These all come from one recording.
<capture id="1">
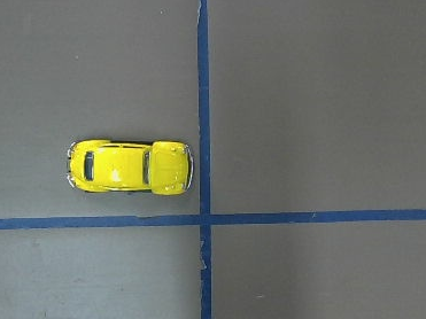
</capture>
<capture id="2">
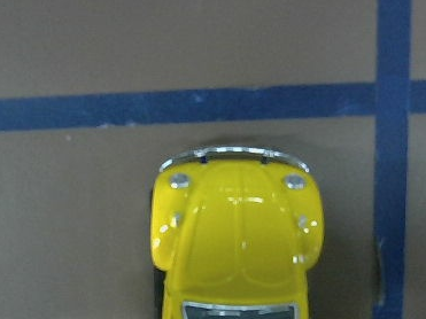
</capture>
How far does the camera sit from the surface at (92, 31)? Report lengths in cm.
16.0 centimetres
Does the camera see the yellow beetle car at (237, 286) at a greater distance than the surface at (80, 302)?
No
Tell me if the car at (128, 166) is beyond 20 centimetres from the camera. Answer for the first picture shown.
Yes
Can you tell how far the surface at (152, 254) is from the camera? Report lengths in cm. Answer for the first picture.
49.8 centimetres
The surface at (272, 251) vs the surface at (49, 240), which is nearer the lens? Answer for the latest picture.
The surface at (272, 251)
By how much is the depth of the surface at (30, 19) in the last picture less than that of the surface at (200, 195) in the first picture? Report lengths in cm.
34.3 centimetres
